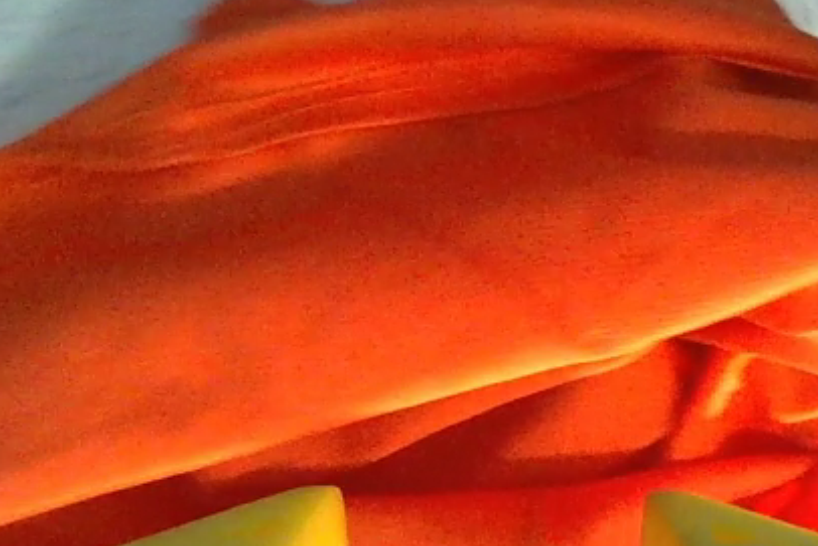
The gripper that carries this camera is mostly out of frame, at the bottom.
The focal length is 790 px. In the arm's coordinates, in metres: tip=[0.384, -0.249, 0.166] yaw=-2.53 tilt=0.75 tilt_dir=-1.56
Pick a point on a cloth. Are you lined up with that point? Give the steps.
Cloth: at (510, 244)
Spot straight below the gripper: (298, 442)
Offset right in the image ≈ 0.040 m
Offset up in the image ≈ 0.044 m
Image right, in the arm's axes = (cos(yaw), sin(yaw)) = (cos(-2.53), sin(-2.53)) = (-0.819, -0.574)
Image up, in the arm's axes = (-sin(yaw), cos(yaw)) = (0.574, -0.819)
Move = offset right · image right + offset up · image up = 0.040 · (-0.819, -0.574) + 0.044 · (0.574, -0.819) = (-0.008, -0.059) m
Goal = tip + move = (0.384, -0.249) + (-0.008, -0.059) = (0.376, -0.308) m
Length of the move = √((-0.008)² + (-0.059)²) = 0.060 m
Lined up (within 0.02 m)? 0.060 ≥ 0.02, so no
